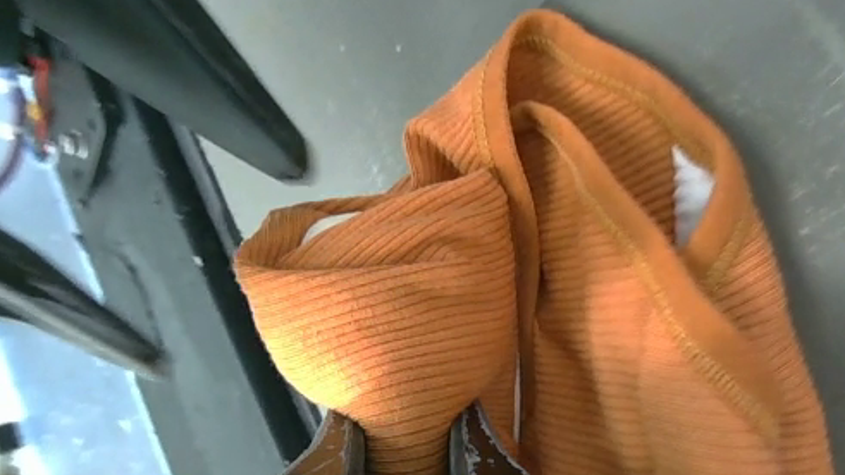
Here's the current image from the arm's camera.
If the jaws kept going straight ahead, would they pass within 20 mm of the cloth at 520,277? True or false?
False.
